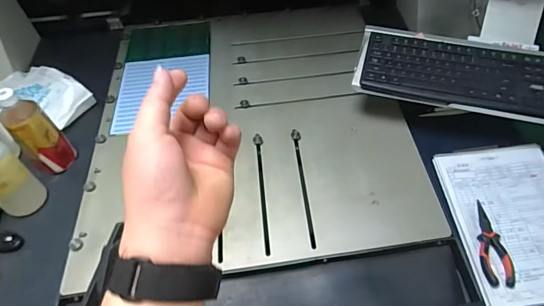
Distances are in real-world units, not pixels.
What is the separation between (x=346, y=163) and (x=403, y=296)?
10.52 inches

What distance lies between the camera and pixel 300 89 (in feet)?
2.955

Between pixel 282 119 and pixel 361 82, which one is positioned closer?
pixel 361 82

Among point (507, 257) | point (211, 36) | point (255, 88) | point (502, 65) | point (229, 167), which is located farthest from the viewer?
point (211, 36)

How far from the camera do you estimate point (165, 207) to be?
262 millimetres

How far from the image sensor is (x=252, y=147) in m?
0.821

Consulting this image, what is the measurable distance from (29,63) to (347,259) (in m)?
0.933

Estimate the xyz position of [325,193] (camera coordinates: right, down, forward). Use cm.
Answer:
(10.2, 7.6, 73.3)

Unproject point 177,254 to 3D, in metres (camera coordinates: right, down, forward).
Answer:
(-0.059, 0.065, 0.260)

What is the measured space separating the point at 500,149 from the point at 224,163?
2.167 ft

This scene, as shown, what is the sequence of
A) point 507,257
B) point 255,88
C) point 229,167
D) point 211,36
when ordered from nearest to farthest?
point 229,167
point 507,257
point 255,88
point 211,36

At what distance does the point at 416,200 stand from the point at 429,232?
67mm

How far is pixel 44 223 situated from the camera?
79.6 cm

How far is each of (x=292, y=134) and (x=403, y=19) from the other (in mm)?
541

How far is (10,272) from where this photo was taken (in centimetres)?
75.5

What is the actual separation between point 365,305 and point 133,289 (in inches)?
19.34

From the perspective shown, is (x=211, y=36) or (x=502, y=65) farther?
(x=211, y=36)

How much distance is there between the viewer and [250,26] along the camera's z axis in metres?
1.080

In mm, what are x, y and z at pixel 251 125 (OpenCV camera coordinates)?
(-40, -58, 861)

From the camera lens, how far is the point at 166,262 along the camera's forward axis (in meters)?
0.258

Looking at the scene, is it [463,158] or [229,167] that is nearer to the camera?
[229,167]

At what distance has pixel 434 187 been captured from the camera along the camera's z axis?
0.730m

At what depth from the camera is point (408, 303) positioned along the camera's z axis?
64.2cm
